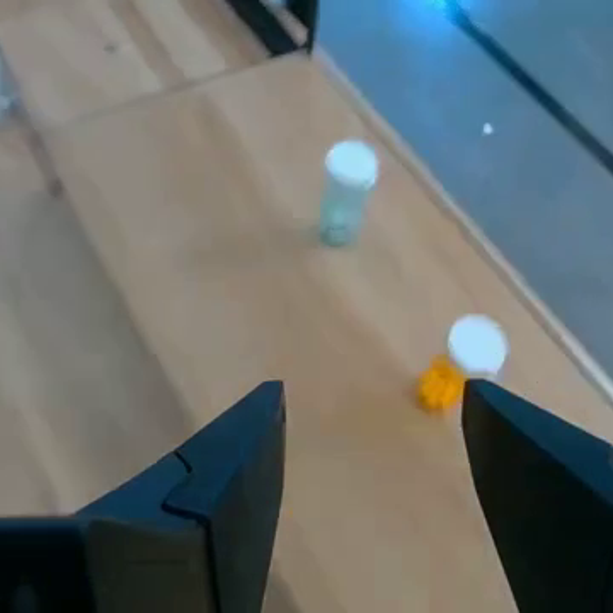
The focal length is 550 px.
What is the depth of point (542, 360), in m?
0.313
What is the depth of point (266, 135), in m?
0.363
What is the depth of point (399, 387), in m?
0.293
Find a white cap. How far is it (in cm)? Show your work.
Location: (477, 341)
Edge pixels: (448, 346), (508, 346)
Span in the image = 508 - 448 = 60 px
Actual span ≈ 2.7 cm
Distance = focal length * actual span / span in the image = 550 * 2.7 / 60 = 24.8 cm
